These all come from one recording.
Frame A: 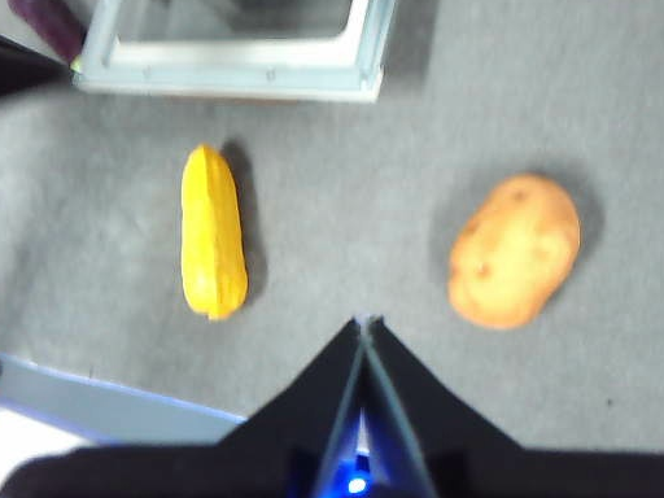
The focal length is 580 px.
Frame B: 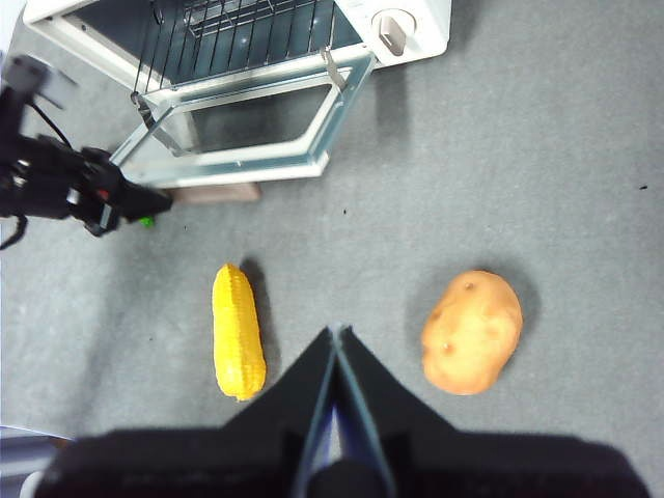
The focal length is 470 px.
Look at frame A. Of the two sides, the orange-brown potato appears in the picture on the right.
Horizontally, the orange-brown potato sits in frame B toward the right.
